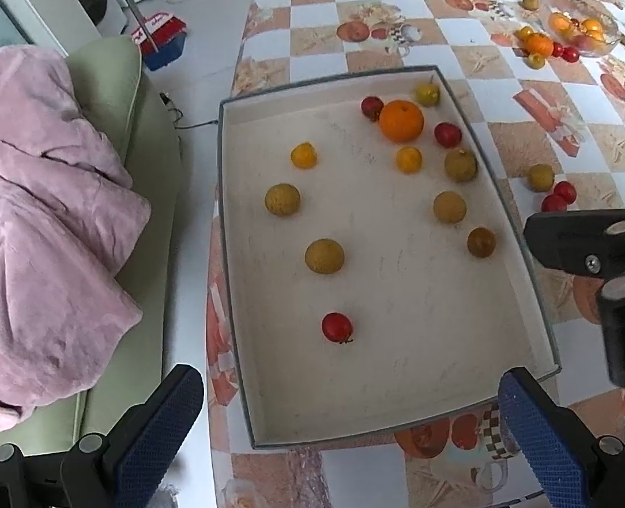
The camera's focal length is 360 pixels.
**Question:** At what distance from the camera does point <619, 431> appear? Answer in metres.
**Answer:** 0.176

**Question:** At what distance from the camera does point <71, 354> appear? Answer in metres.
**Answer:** 0.400

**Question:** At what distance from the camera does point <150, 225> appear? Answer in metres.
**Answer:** 0.727

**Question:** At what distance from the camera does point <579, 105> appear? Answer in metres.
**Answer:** 0.290

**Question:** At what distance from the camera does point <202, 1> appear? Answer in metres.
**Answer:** 1.569

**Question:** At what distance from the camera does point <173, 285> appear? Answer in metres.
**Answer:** 0.927

